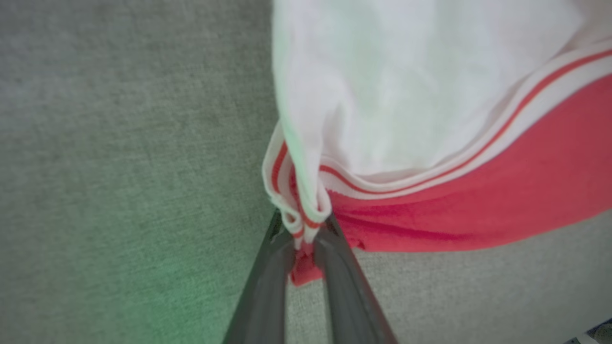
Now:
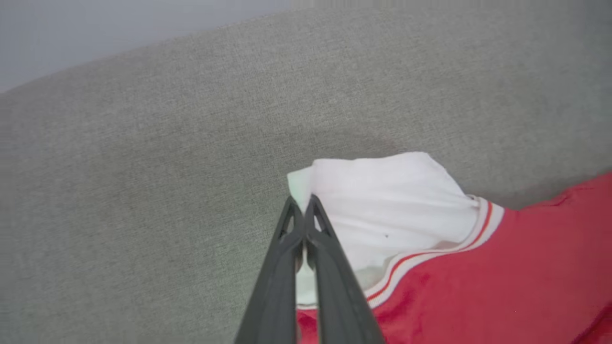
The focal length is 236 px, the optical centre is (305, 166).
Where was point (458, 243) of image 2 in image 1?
out of view
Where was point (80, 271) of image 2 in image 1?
out of view
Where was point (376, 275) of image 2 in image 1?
out of view
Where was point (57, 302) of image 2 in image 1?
out of view
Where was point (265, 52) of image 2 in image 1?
out of view
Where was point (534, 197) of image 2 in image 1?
out of view
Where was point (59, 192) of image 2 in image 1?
out of view
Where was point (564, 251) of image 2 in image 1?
out of view
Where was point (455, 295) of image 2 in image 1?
out of view
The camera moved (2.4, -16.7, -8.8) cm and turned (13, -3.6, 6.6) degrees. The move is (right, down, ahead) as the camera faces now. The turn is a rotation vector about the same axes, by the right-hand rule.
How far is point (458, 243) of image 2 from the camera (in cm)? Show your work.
In image 1: out of view, so can't triangulate
Depth ≈ 17.9 cm
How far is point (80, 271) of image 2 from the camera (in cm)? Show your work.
In image 1: out of view, so can't triangulate
Depth ≈ 18.4 cm
